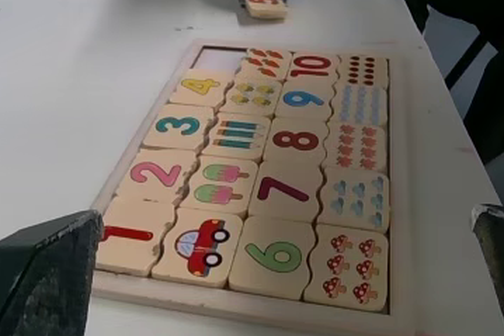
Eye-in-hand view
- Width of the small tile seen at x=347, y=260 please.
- ~28 mm
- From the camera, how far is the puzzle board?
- ~229 mm
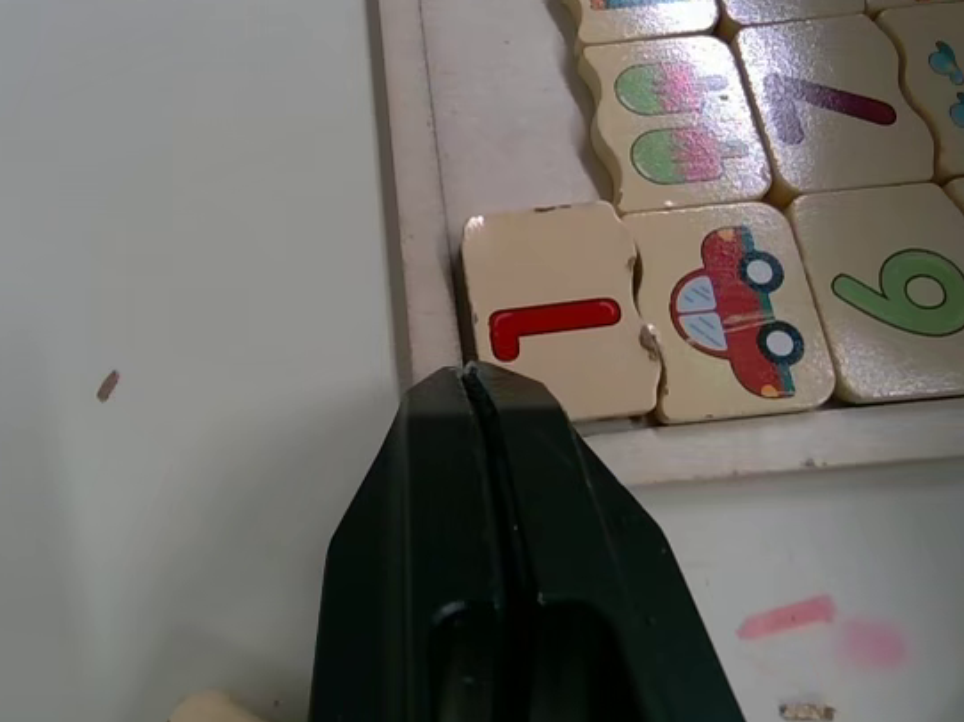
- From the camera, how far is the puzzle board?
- ~132 mm
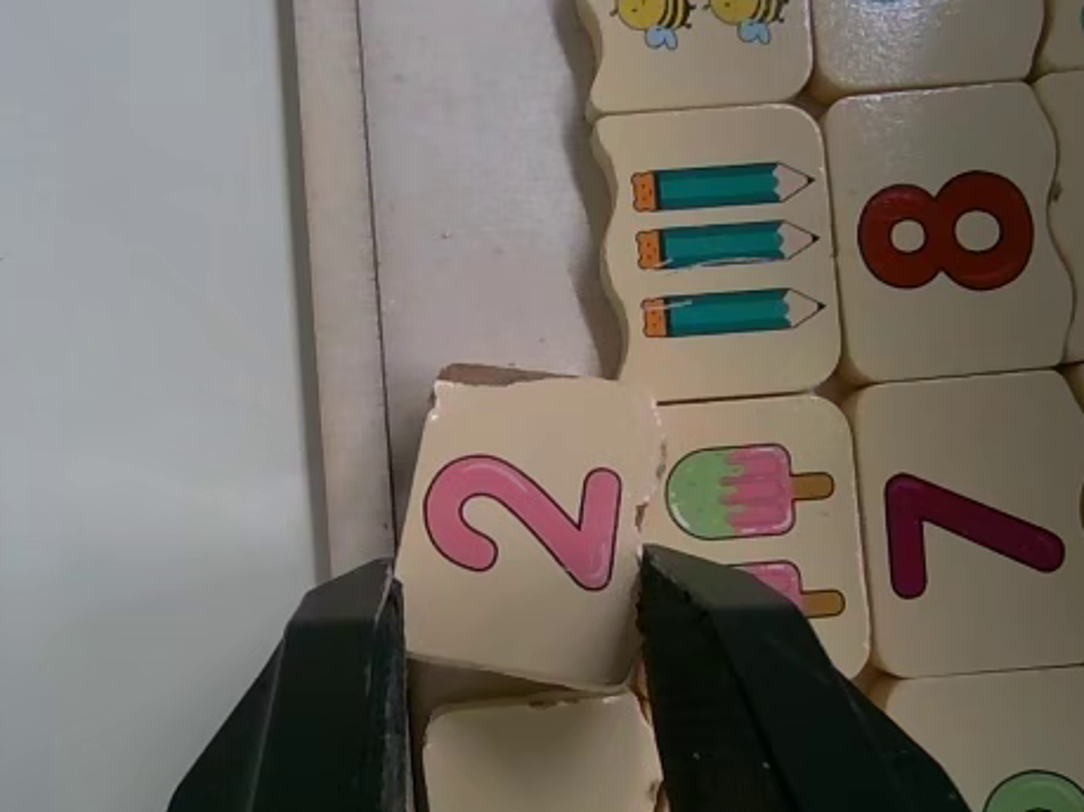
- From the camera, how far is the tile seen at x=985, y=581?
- ~112 mm
